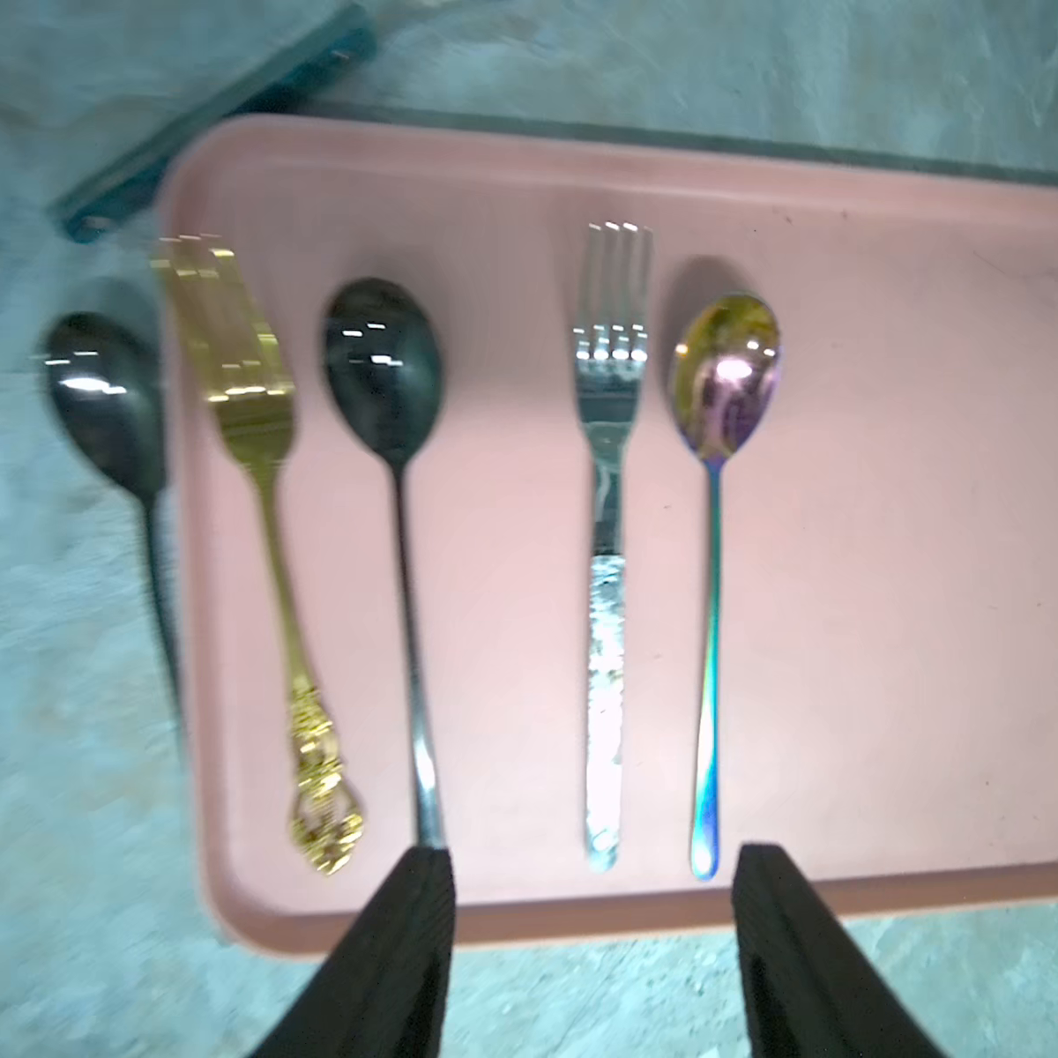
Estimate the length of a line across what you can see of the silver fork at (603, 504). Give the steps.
True size: about 23.3 cm
Edges: (589, 857), (615, 222)
Size in pixels = sqrt((615 - 589)^2 + (857 - 222)^2) = 636 px
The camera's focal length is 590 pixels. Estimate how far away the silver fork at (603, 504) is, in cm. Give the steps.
Distance = focal length * true size / size in pixels = 590 * 23.3 / 636 = 21.6 cm
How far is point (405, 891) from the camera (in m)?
0.081
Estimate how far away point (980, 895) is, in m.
0.263
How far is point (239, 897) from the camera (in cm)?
22.7
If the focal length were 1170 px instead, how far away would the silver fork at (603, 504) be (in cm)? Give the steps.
Distance = focal length * true size / size in pixels = 1170 * 23.3 / 636 = 42.9 cm
